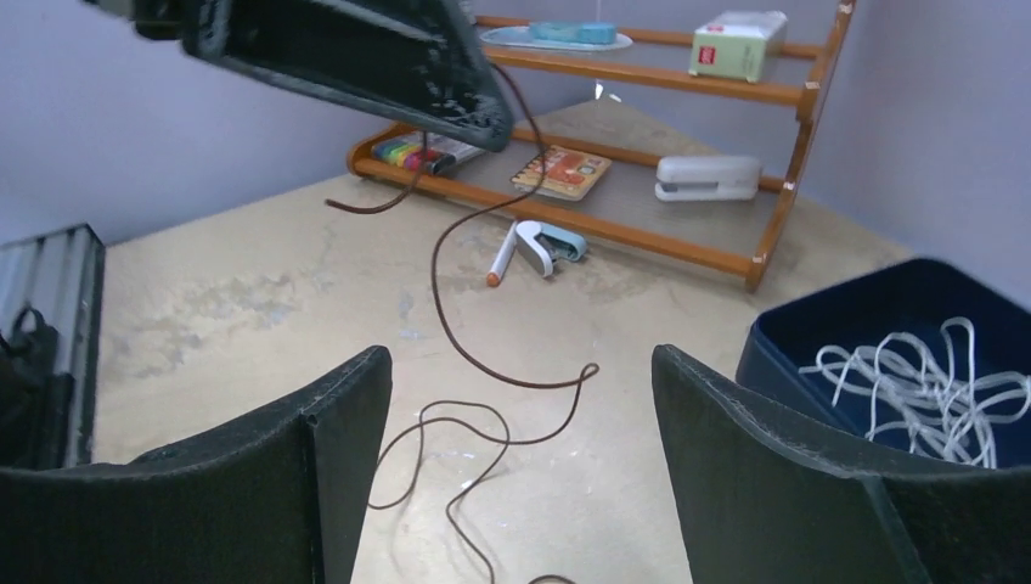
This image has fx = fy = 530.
Measure the width of the stapler at (548, 243) from the image. Don't use digits.
Sixty-three millimetres.
What's the camera depth reading for the pen? Don't use digits.
Five hundred nine millimetres.
Distance from the pen at (499, 267) to the stapler at (548, 243)? Don't use digits.
Fifty-four millimetres.
